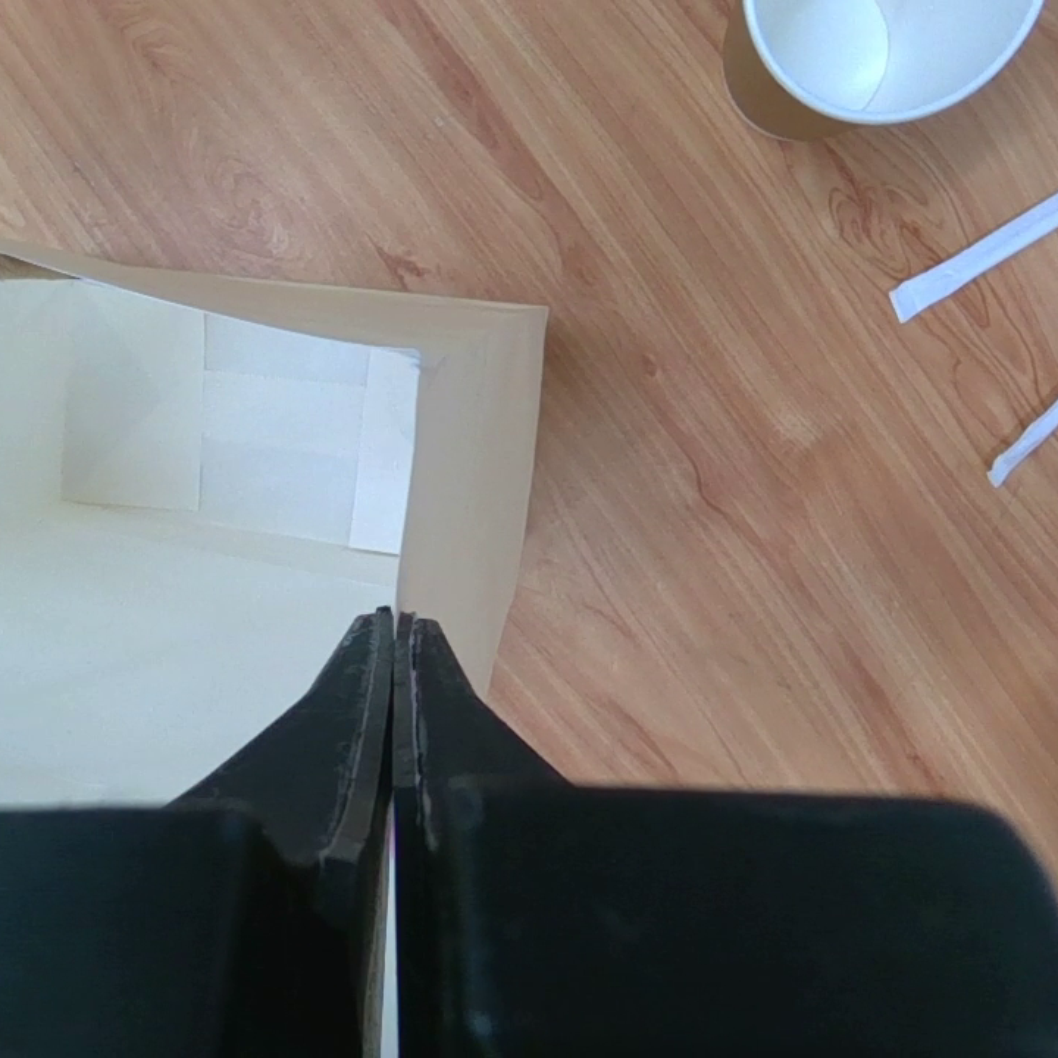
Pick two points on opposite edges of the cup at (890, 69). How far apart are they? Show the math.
Real size ≈ 8.9 cm
Opposite edges: (725, 69), (999, 69)
Apparent size = 999 − 725 = 274 px
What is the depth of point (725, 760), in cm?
42.2
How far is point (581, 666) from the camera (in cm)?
42.2
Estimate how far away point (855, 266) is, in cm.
38.1
